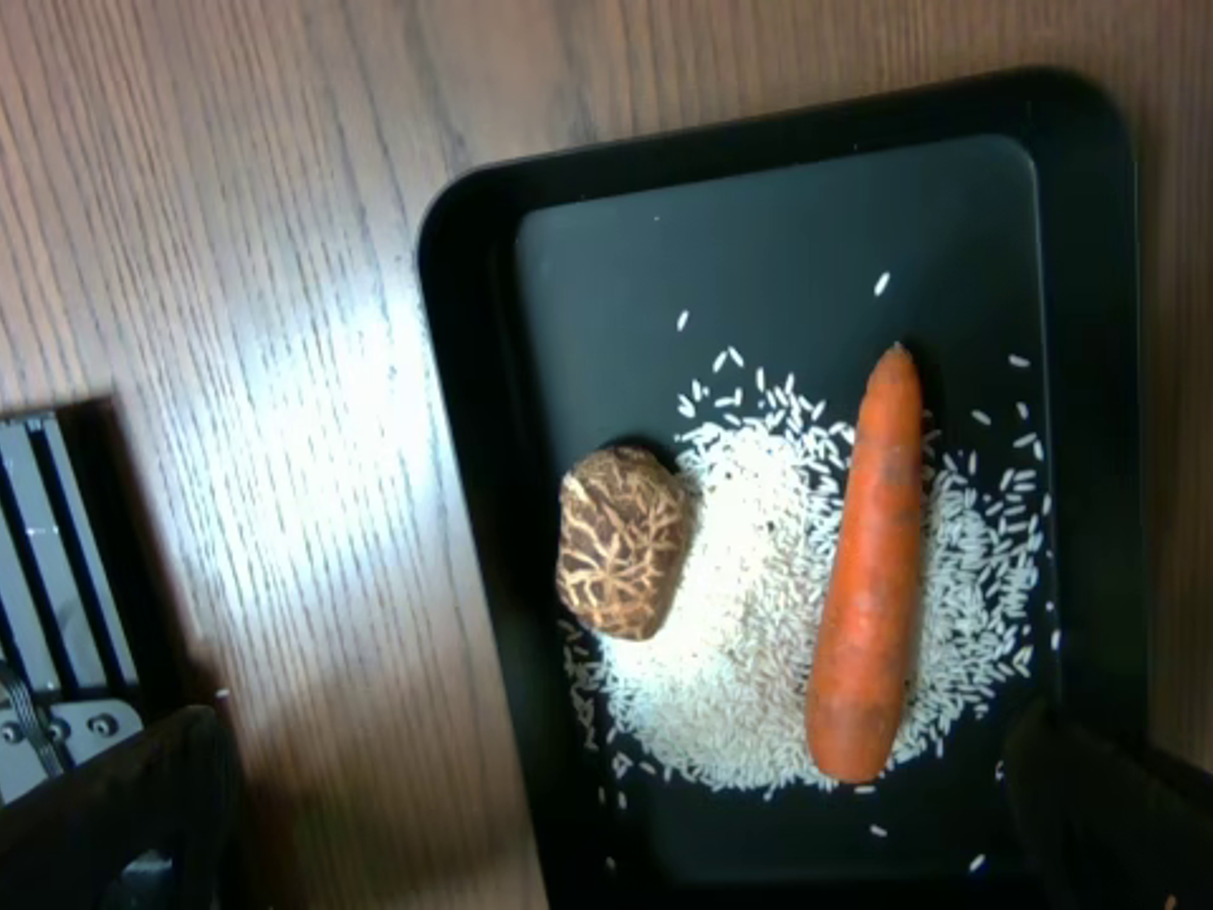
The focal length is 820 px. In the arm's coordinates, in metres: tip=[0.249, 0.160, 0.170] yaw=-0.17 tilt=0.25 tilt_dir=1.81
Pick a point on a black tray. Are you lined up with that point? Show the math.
Black tray: at (956, 185)
Where the gripper would land: (676, 441)
Offset right in the image ≈ 0.080 m
Offset up in the image ≈ 0.079 m
Image right, in the arm's axes = (cos(yaw), sin(yaw)) = (cos(-0.17), sin(-0.17)) = (0.986, -0.169)
Image up, in the arm's axes = (-sin(yaw), cos(yaw)) = (0.169, 0.986)
Move = offset right × image right + offset up × image up = 0.080 × (0.986, -0.169) + 0.079 × (0.169, 0.986) = (0.092, 0.064) m
Target = tip + move = (0.249, 0.160) + (0.092, 0.064) = (0.341, 0.224) m
Length of the move = √(0.092² + 0.064²) = 0.112 m
Lined up (within 0.02 m)? 0.112 ≥ 0.02, so no
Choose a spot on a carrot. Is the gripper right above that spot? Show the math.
Carrot: at (873, 605)
Where the gripper would land: (676, 441)
Offset right in the image ≈ 0.061 m
Offset up in the image ≈ -0.043 m
Image right, in the arm's axes = (cos(yaw), sin(yaw)) = (cos(-0.17), sin(-0.17)) = (0.986, -0.169)
Image up, in the arm's axes = (-sin(yaw), cos(yaw)) = (0.169, 0.986)
Move = offset right × image right + offset up × image up = 0.061 × (0.986, -0.169) + (-0.043) × (0.169, 0.986) = (0.053, -0.053) m
Target = tip + move = (0.249, 0.160) + (0.053, -0.053) = (0.302, 0.107) m
Length of the move = √(0.053² + (-0.053)²) = 0.075 m
Lined up (within 0.02 m)? 0.075 ≥ 0.02, so no
